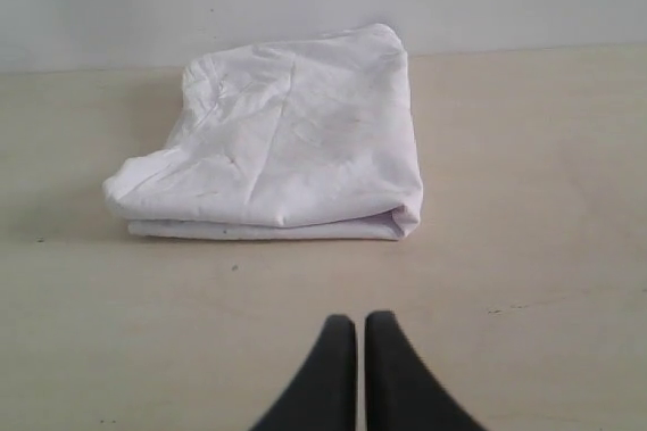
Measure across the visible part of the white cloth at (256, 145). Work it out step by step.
Real size ≈ 22.6 cm
Edge pixels: (127, 161), (411, 128)
Size in the image = sqrt((411 - 127)^2 + (161 - 128)^2) = 286 px
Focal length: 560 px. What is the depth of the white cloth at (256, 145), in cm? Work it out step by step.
Depth = focal length * real size / size in the image = 560 * 22.6 / 286 = 44.3 cm
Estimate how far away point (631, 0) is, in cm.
58.5
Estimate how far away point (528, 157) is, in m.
0.47
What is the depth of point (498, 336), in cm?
32.6
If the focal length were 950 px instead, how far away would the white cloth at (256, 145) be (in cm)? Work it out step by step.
Depth = focal length * real size / size in the image = 950 * 22.6 / 286 = 75.1 cm
